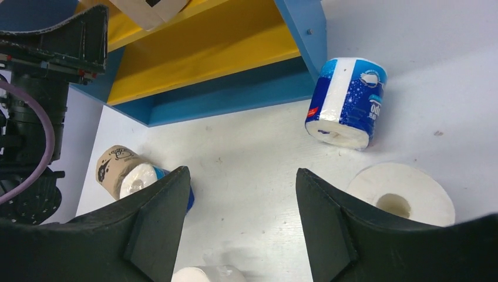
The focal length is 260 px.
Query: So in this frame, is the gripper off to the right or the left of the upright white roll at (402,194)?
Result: left
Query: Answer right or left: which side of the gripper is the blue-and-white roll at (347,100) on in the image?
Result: right
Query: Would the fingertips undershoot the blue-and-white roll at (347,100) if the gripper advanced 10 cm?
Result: yes
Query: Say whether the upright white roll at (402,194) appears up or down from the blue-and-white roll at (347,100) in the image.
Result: down
